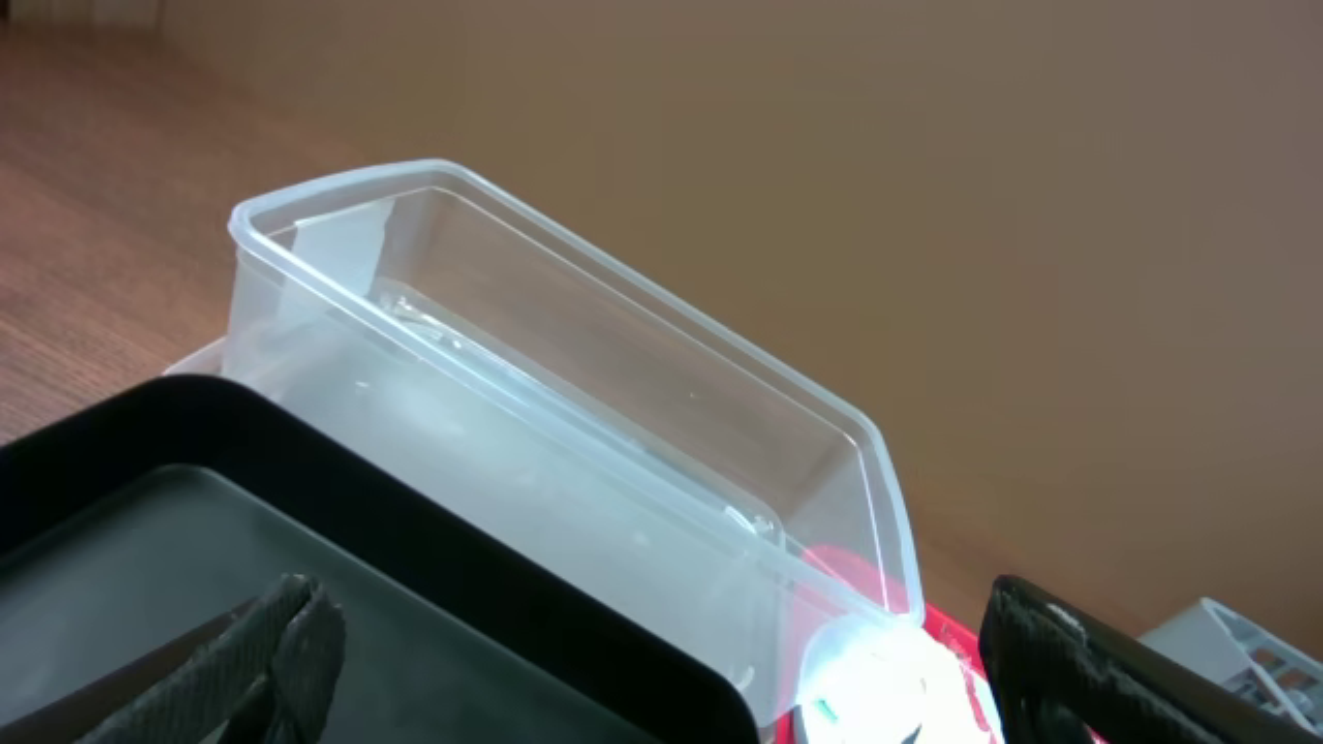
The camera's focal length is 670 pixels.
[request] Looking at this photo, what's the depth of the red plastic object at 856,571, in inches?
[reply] around 12.5 inches
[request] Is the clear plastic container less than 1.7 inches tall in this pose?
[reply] no
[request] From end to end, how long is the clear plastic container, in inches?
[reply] around 11.8 inches
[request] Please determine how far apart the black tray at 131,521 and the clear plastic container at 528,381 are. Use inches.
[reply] around 8.7 inches
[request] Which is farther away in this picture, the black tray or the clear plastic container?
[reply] the clear plastic container
